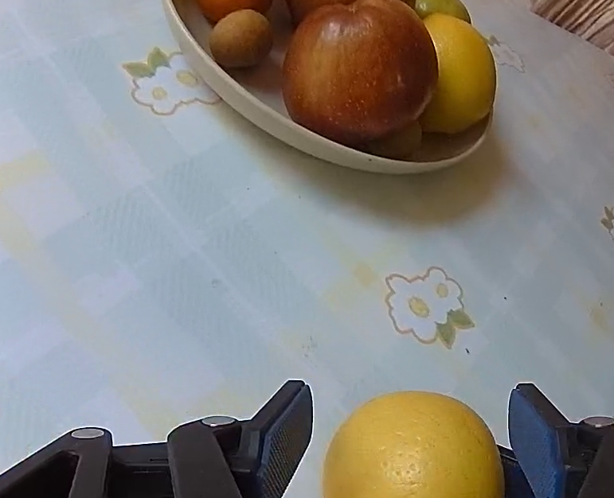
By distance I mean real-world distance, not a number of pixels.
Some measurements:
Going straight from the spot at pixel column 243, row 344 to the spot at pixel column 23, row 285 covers eight centimetres.
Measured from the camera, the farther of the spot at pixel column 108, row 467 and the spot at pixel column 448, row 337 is the spot at pixel column 448, row 337.
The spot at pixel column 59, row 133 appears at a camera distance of twenty-one centimetres.
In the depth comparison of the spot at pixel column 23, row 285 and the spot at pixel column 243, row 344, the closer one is the spot at pixel column 23, row 285.
